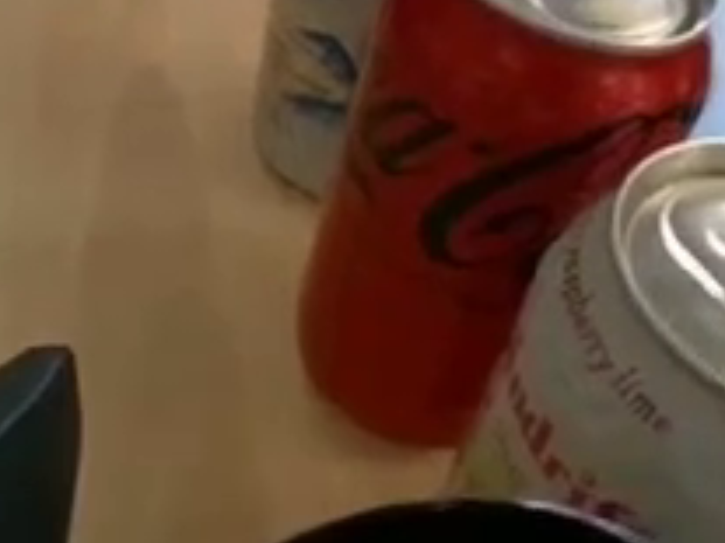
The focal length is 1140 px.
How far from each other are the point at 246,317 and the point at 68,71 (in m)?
0.107

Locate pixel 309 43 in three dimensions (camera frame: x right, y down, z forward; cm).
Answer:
(-1.4, -5.9, 29.0)

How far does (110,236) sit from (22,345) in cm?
4.2

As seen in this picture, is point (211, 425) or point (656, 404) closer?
point (656, 404)

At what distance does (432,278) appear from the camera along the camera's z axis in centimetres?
23.3

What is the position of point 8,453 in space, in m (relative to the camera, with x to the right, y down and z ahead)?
(-0.026, 0.013, 0.085)

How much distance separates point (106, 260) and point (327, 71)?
7.6 cm

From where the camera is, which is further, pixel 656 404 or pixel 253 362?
pixel 253 362

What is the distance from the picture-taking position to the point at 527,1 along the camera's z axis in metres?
0.195

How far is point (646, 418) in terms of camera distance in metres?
0.153

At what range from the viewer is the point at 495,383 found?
186 mm

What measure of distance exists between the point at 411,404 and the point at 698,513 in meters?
0.117

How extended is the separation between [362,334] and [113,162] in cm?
10.8

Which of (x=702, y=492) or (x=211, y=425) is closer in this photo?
(x=702, y=492)

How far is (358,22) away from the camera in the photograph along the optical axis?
27.8 cm

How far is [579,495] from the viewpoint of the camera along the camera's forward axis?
164mm

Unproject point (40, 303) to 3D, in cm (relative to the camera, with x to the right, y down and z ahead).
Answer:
(-8.2, 0.8, 28.6)

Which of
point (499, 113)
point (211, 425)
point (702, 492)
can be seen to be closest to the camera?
point (702, 492)

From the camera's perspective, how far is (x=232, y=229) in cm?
31.4

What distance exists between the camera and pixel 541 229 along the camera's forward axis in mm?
220

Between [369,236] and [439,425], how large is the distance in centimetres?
5.8

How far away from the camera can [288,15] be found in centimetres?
29.3

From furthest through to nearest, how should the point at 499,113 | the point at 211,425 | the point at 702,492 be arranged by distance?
the point at 211,425
the point at 499,113
the point at 702,492
